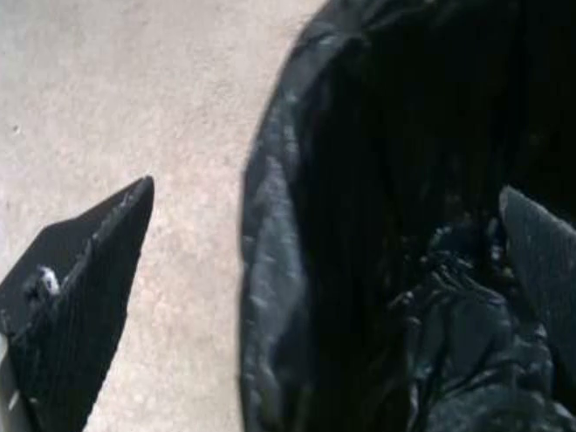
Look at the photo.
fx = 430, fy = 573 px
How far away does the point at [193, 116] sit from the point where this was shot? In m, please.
0.444
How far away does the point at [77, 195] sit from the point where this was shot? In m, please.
0.426
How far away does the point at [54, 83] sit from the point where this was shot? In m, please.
0.481
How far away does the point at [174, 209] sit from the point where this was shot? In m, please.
0.408
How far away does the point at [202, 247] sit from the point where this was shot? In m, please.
0.392
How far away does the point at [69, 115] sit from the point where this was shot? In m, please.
0.462
